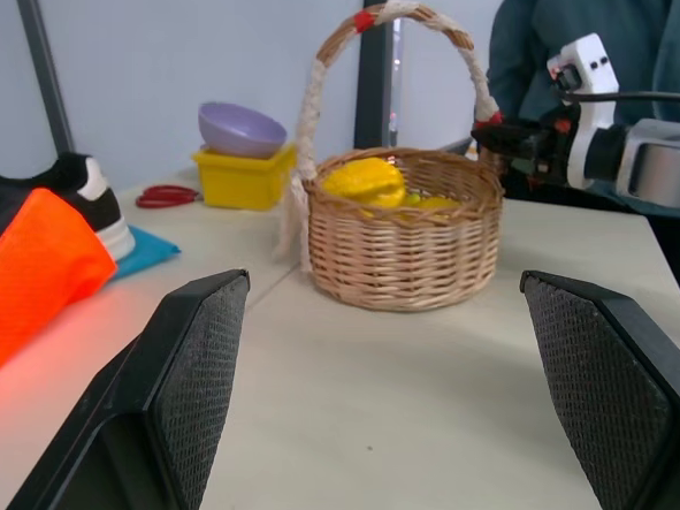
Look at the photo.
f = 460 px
- How far away does the spot at pixel (644, 181) sit from the point where this was shot? Measure in inches. A rough figure will do.
- Measured from the camera, the spot at pixel (644, 181) is 13 in away.
- How far away does the spot at pixel (642, 6) sit from the point where this was shot? Measure in inches. A rough figure will do.
- Measured from the camera, the spot at pixel (642, 6) is 23 in away.
- How far away does the spot at pixel (93, 222) sit from the point where this was shot? Measure in inches. A rough figure will do.
- Measured from the camera, the spot at pixel (93, 222) is 18 in away.
- How far away does the spot at pixel (568, 30) sit from the point where this was shot? Measure in inches. A rough figure will do.
- Measured from the camera, the spot at pixel (568, 30) is 25 in away.
- How far away does the spot at pixel (68, 231) sit from the point where this was shot? Measure in inches. A rough figure will do.
- Measured from the camera, the spot at pixel (68, 231) is 14 in away.
